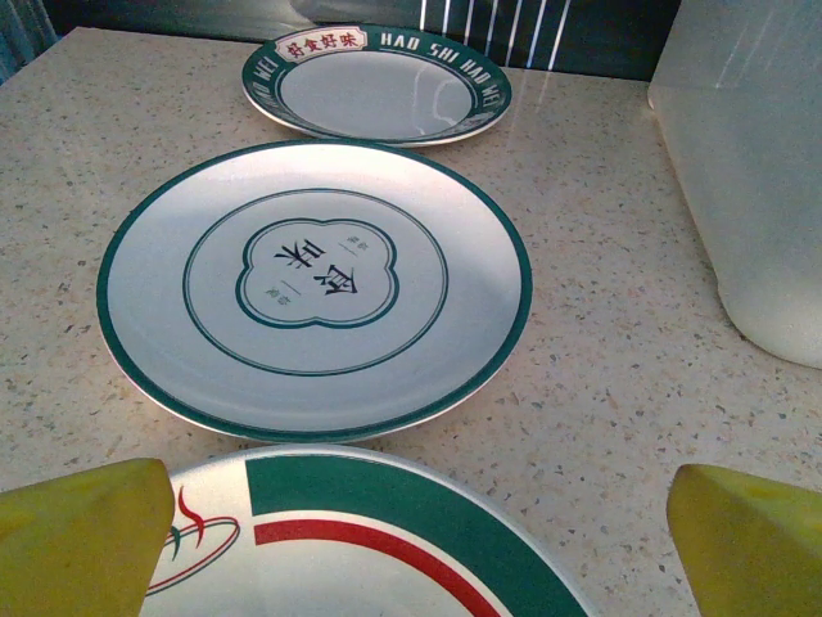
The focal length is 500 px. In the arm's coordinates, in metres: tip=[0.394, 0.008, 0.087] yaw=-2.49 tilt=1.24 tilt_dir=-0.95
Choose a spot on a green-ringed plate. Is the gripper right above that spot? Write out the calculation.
Green-ringed plate: pixel (315, 289)
Going straight down, the gripper lands at: (391, 597)
Offset right in the picture ≈ -0.040 m
Offset up in the picture ≈ 0.121 m
Picture right, in the arm's axes = (cos(yaw), sin(yaw)) = (cos(-2.49), sin(-2.49)) = (-0.795, -0.606)
Picture up, in the arm's axes = (-sin(yaw), cos(yaw)) = (0.606, -0.795)
Move = offset right · picture right + offset up · picture up = -0.040 · (-0.795, -0.606) + 0.121 · (0.606, -0.795) = (0.105, -0.072) m
New position = tip + move = (0.394, 0.008) + (0.105, -0.072) = (0.499, -0.064) m
Length of the move = √(0.105² + (-0.072)²) = 0.127 m
Lined up (within 0.02 m)? 0.127 ≥ 0.02, so no
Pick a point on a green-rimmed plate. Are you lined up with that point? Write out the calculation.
Green-rimmed plate: pixel (375, 88)
Going straight down, the gripper lands at: (391, 597)
Offset right in the picture ≈ -0.026 m
Offset up in the picture ≈ 0.318 m
Picture right, in the arm's axes = (cos(yaw), sin(yaw)) = (cos(-2.49), sin(-2.49)) = (-0.795, -0.606)
Picture up, in the arm's axes = (-sin(yaw), cos(yaw)) = (0.606, -0.795)
Move = offset right · picture right + offset up · picture up = -0.026 · (-0.795, -0.606) + 0.318 · (0.606, -0.795) = (0.213, -0.237) m
New position = tip + move = (0.394, 0.008) + (0.213, -0.237) = (0.607, -0.229) m
Length of the move = √(0.213² + (-0.237)²) = 0.319 m
Lined up (within 0.02 m)? 0.319 ≥ 0.02, so no
